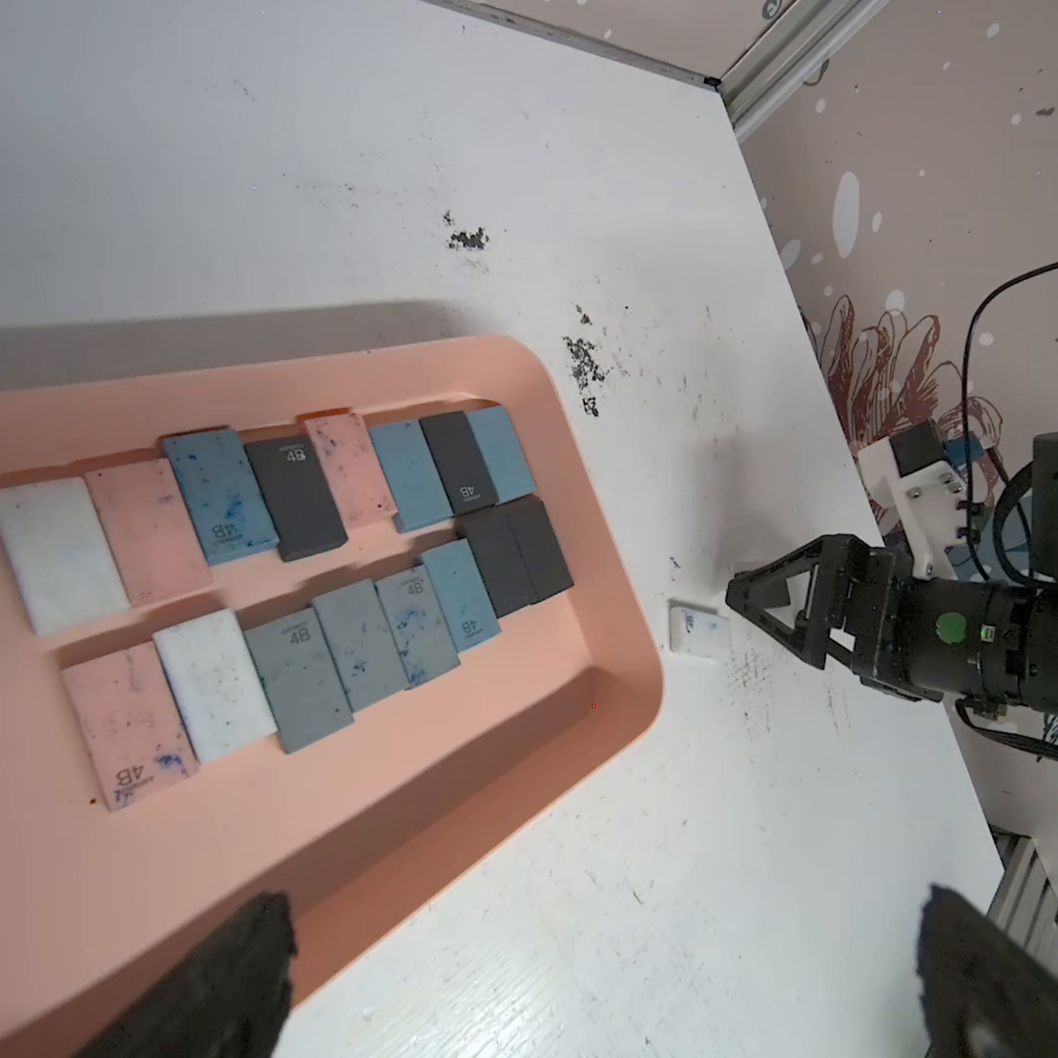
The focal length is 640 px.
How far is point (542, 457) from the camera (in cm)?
32.8
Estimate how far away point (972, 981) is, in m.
0.082
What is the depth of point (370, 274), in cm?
30.9
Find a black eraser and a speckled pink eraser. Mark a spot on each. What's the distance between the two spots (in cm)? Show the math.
Black eraser: at (448, 427), depth ≈ 30.3 cm
Speckled pink eraser: at (341, 439), depth ≈ 27.0 cm
Gap in the image plane ≈ 3.9 cm
Depth gap = 30.3 - 27.0 = 3.3 cm
Straight-line distance = sqrt(gap in the image plane^2 + depth gap^2) = sqrt(3.9^2 + 3.3^2) = 5.1 cm
